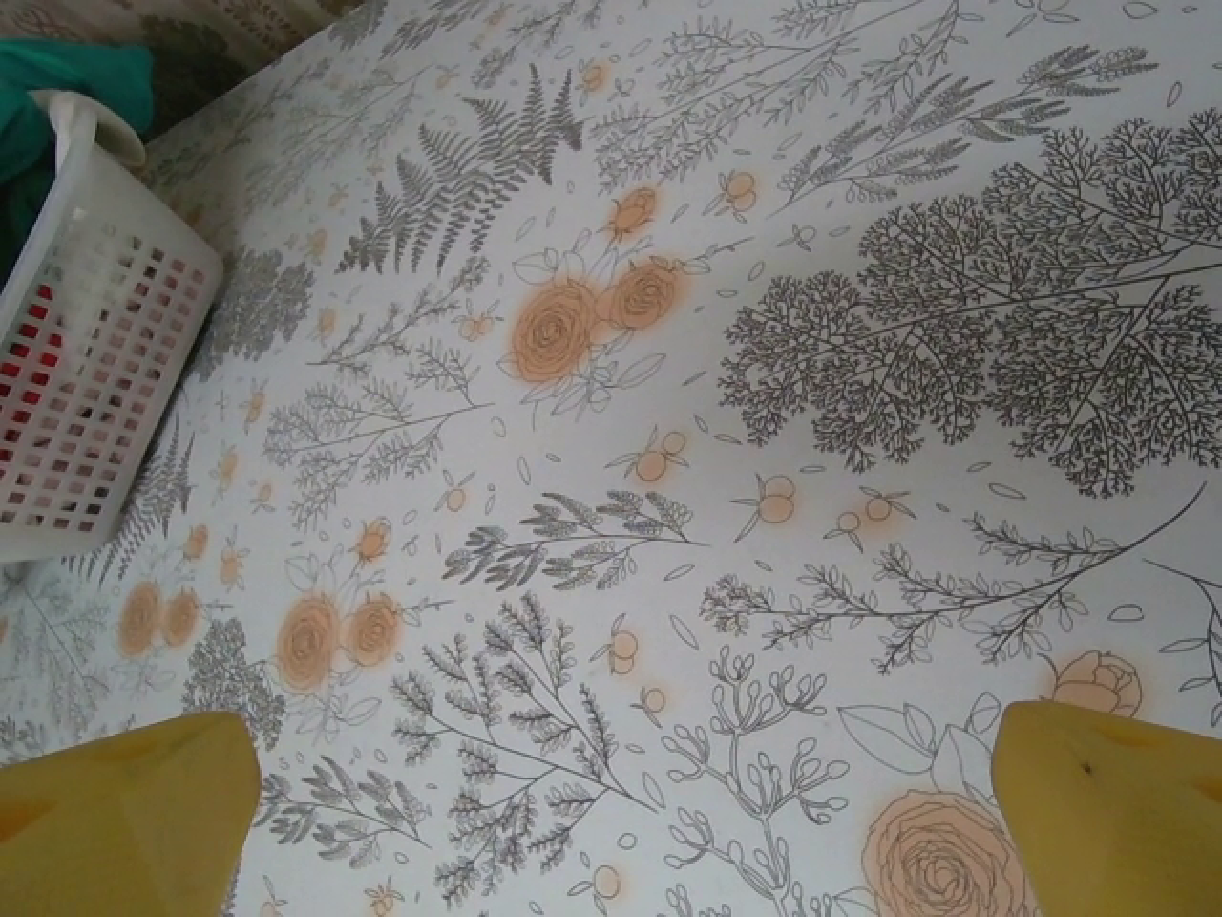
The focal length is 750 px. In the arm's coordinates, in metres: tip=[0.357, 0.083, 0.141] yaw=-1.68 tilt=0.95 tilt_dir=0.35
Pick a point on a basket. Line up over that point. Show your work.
Basket: at (96, 363)
Going straight down, the gripper lands at: (880, 745)
Error right in the image ~ -0.365 m
Error up in the image ~ 0.197 m
Image right, in the arm's axes = (cos(yaw), sin(yaw)) = (cos(-1.68), sin(-1.68)) = (-0.109, -0.994)
Image up, in the arm's axes = (-sin(yaw), cos(yaw)) = (0.994, -0.109)
Move = error right * image right + error up * image up = -0.365 * (-0.109, -0.994) + 0.197 * (0.994, -0.109) = (0.236, 0.341) m
Goal = tip + move = (0.357, 0.083) + (0.236, 0.341) = (0.593, 0.424) m
Length of the move = sqrt(0.236**2 + 0.341**2) = 0.415 m
Lined up before moving (within 0.02 m)? 0.415 >= 0.02, so no
